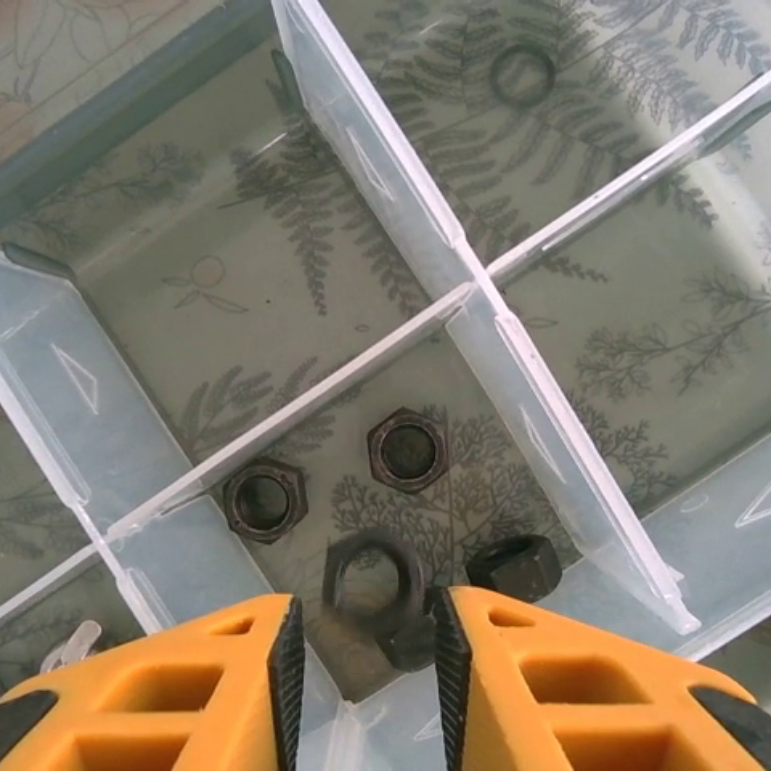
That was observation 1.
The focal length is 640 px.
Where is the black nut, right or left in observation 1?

left

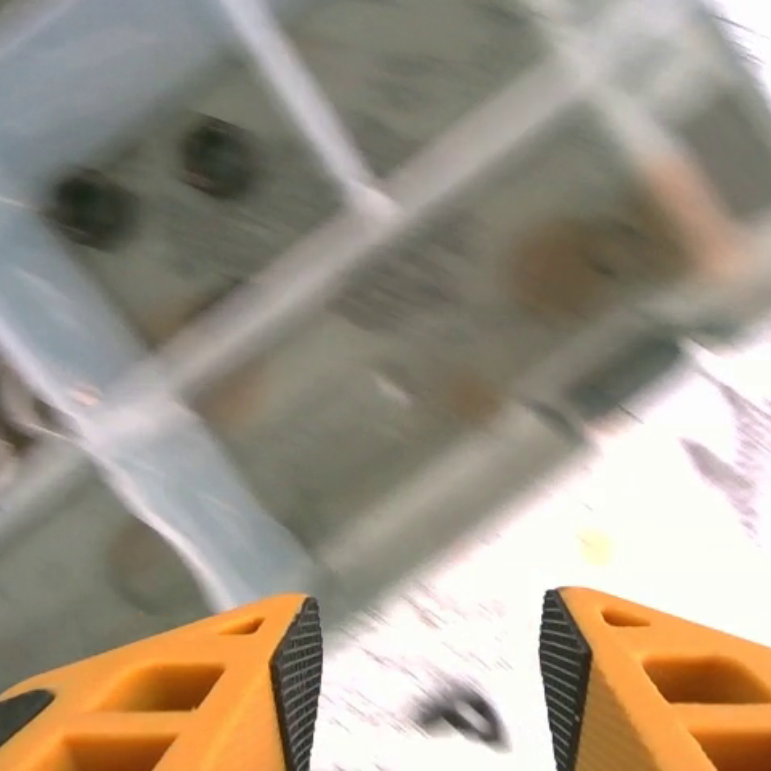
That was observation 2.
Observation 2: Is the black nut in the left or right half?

left

